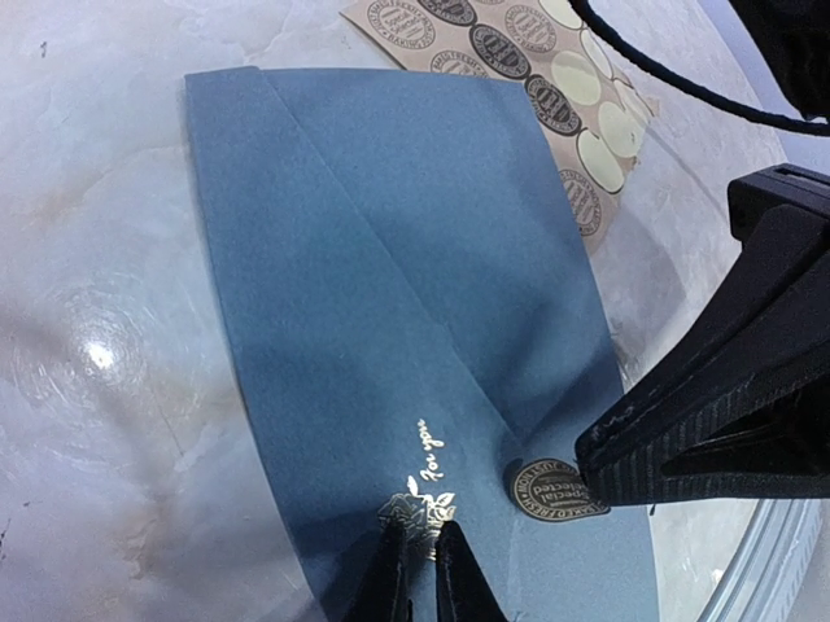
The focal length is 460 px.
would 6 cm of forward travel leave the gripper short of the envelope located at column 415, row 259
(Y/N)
N
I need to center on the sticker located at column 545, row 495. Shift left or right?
right
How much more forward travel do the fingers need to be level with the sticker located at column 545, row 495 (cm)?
1.2
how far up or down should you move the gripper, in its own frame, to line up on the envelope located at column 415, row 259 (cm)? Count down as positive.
-4.9
